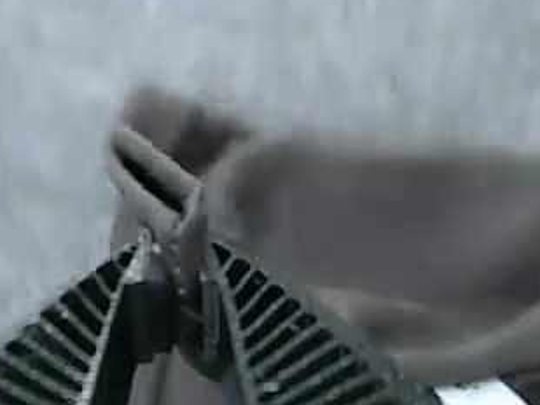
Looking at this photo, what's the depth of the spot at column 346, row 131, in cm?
23.6 cm

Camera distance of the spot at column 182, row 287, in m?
0.124 m

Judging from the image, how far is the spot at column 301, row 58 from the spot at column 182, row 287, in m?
0.131 m

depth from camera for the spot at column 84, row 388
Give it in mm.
95 mm

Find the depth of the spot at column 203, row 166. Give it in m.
0.232 m

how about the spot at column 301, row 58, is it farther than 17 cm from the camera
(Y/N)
Y

